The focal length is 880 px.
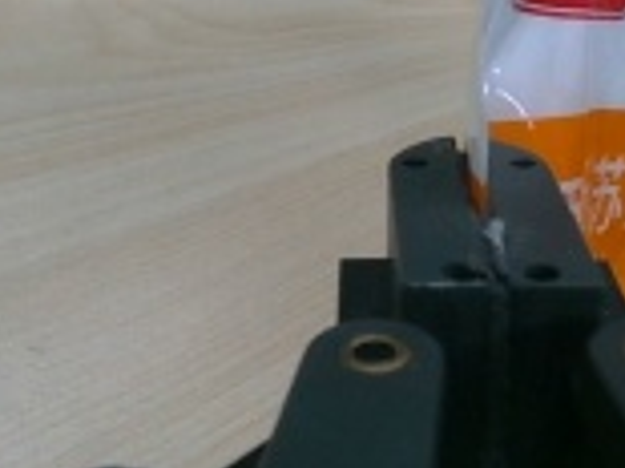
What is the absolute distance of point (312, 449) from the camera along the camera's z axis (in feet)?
0.203

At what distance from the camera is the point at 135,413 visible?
0.185 m

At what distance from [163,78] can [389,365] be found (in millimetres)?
188

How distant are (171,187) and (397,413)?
0.166m

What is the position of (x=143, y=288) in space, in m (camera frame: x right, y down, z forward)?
(-0.037, 0.012, 0.203)

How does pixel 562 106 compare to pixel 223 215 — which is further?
pixel 223 215

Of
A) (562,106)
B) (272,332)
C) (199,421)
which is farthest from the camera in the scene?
(272,332)

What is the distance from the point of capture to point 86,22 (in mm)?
244

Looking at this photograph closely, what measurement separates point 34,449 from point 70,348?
2.3cm

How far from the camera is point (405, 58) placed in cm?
31.5

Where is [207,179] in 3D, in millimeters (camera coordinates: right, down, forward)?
(-27, -15, 232)

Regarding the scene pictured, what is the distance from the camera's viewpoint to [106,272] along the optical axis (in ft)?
0.659

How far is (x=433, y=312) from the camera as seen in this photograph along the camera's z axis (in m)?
0.081

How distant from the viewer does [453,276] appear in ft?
0.275

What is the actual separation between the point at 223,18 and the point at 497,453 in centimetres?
21.7

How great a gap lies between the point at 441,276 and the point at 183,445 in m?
0.117

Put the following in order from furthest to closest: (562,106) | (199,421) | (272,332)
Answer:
(272,332) > (199,421) > (562,106)

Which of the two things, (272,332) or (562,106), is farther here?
(272,332)

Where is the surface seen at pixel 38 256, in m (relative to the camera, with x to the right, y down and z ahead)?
(-0.058, 0.004, 0.194)

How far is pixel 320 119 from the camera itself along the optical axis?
27.0cm

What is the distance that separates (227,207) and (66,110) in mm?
47

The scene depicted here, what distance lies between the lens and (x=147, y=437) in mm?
183
